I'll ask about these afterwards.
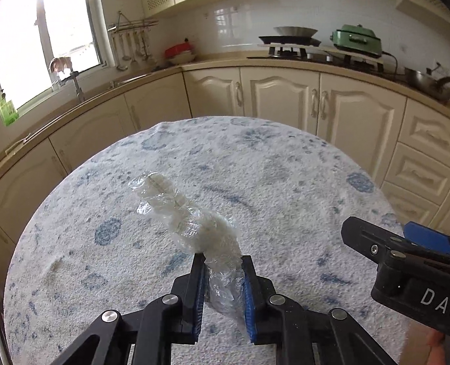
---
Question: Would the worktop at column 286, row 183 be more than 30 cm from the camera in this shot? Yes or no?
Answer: No.

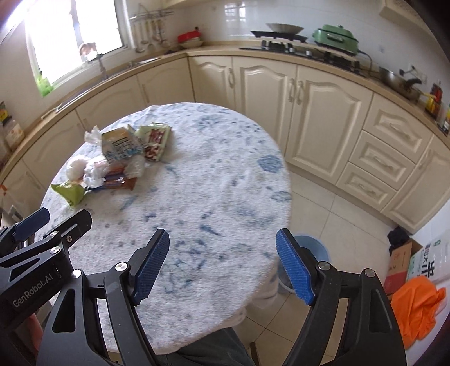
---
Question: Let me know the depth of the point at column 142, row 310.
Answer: Approximately 13.6 cm.

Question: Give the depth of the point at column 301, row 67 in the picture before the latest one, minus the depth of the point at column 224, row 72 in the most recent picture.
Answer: -18.9 cm.

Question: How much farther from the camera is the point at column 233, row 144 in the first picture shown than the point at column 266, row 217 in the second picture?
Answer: 12.5 cm.

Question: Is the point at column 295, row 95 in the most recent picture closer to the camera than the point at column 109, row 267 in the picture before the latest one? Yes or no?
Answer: No.

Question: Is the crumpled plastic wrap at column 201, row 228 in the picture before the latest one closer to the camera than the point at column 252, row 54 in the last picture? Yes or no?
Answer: Yes.

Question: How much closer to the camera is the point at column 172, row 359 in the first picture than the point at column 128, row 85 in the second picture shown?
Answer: 71.2 cm.

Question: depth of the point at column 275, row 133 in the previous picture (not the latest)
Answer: Approximately 34.4 cm.

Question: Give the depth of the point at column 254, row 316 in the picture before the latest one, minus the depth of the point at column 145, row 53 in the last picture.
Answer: -109.5 cm.

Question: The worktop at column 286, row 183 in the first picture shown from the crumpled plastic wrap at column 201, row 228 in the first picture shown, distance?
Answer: Approximately 15.5 cm.

